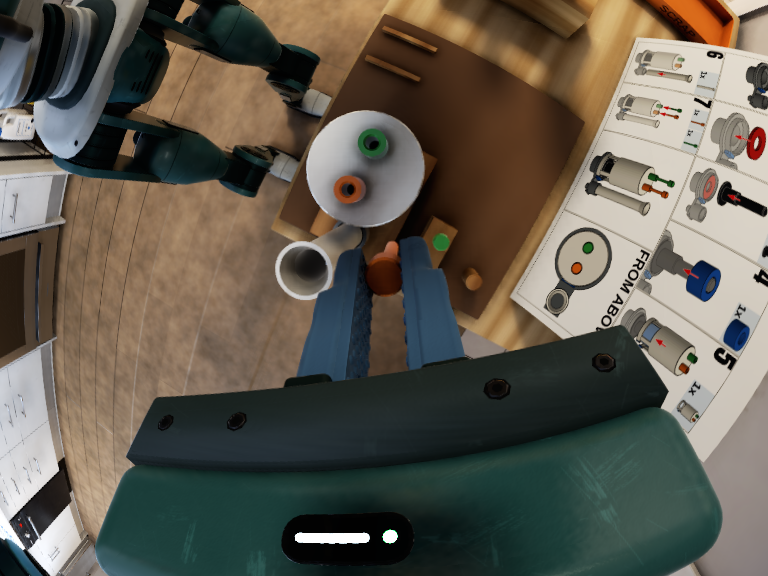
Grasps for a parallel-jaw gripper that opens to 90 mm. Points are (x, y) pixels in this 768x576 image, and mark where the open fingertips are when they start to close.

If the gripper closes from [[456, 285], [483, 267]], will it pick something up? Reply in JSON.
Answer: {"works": true}

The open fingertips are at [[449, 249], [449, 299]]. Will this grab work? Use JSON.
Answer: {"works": false, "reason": "slips"}

